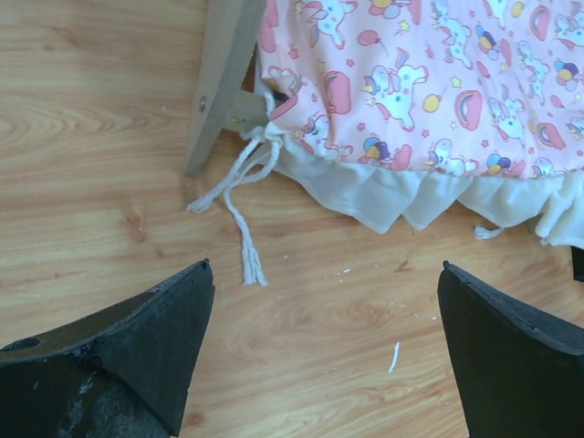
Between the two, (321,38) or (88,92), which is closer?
(321,38)

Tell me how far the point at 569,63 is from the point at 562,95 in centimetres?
3.8

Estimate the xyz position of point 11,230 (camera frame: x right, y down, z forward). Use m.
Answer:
(-0.213, 0.009, 0.319)

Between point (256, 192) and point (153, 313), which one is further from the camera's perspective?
point (256, 192)

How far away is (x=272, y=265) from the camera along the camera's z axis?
1.276ft

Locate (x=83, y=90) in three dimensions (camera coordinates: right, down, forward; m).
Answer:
(-0.182, -0.113, 0.364)

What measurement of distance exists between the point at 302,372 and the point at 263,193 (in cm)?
17.8

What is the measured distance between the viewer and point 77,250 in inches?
13.06

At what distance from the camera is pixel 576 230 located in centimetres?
42.9

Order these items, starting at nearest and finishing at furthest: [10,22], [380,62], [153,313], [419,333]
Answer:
1. [153,313]
2. [380,62]
3. [10,22]
4. [419,333]

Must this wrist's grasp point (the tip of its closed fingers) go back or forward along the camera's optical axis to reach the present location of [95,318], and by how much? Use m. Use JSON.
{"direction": "back", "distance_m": 0.056}

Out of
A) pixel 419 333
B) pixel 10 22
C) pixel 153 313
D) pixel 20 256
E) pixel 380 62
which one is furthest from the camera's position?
pixel 419 333

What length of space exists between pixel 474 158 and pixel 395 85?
0.322 ft

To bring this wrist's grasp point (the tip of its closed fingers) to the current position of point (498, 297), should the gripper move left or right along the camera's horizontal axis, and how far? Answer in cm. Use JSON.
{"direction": "right", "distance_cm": 4.3}

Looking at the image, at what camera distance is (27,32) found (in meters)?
0.36

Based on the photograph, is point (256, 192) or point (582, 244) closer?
point (256, 192)

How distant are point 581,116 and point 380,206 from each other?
24.2 centimetres

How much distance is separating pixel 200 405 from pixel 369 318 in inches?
7.25

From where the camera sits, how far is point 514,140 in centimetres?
33.9

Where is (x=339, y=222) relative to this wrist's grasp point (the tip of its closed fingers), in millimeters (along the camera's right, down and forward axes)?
(40, -15, 280)

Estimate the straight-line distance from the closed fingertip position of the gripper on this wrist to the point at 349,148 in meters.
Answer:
0.17

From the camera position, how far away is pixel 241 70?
0.755 feet

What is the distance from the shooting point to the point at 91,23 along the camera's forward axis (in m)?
0.38

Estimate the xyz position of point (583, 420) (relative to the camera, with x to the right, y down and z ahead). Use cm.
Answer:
(4.9, 3.4, 6.1)

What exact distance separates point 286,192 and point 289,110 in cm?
14.4

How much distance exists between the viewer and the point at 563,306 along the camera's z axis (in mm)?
536

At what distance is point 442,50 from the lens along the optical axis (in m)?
0.32
